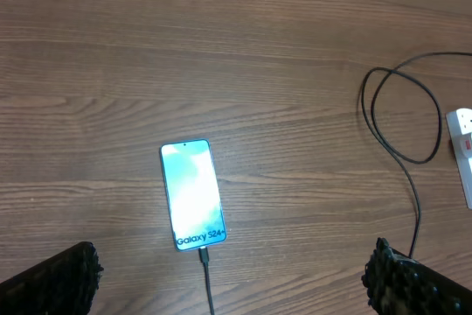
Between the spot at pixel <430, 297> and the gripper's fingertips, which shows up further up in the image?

the gripper's fingertips

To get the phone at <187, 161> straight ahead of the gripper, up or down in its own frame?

down

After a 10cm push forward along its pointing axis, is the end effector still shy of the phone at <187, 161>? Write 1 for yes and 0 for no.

1

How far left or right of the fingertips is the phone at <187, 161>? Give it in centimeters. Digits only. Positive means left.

+7.5

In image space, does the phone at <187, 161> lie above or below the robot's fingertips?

above

